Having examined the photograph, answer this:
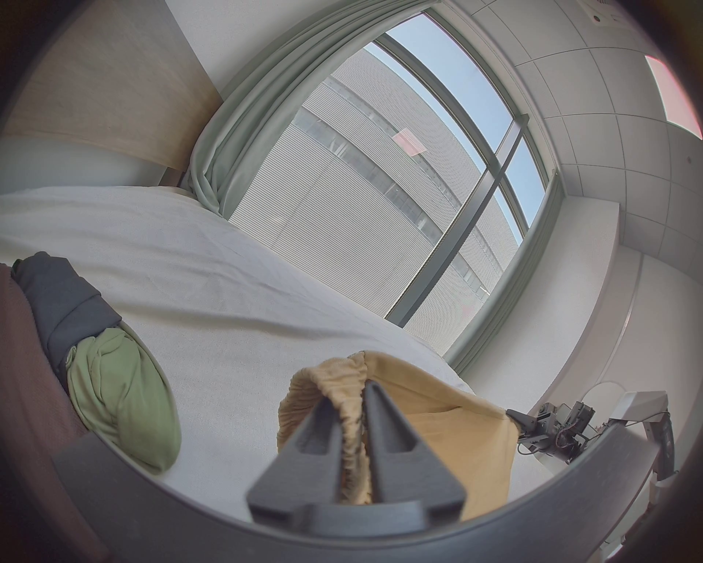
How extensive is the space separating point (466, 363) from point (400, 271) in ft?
3.89

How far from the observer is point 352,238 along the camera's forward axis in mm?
1169

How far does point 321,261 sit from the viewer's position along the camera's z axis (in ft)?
3.78

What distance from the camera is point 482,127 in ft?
3.79

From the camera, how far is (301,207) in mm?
1012

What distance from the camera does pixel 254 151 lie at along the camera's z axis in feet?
2.36

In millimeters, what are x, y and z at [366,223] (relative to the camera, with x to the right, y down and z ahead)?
(96, -370, 1165)

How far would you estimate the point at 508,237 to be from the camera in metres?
1.53

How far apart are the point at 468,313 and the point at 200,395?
1.94 m

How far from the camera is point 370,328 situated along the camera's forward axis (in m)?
0.83

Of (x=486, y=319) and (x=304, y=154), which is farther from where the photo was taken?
(x=486, y=319)

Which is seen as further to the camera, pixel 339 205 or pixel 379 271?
pixel 379 271

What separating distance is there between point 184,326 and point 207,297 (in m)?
0.09

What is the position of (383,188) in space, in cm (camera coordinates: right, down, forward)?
(20.3, -59.3, 112.2)

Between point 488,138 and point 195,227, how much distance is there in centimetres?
217.3

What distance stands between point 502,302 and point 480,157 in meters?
1.35

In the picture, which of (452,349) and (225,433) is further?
(452,349)

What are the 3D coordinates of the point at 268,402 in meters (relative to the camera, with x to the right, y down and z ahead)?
(-0.110, 0.160, 0.214)

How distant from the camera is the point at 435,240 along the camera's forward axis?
1370 mm

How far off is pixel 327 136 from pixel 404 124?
539 millimetres

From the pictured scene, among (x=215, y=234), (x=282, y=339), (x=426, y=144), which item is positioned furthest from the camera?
(x=426, y=144)

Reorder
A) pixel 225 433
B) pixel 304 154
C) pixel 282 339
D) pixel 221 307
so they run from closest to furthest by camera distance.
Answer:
pixel 225 433, pixel 221 307, pixel 282 339, pixel 304 154

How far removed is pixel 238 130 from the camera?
2.067 ft
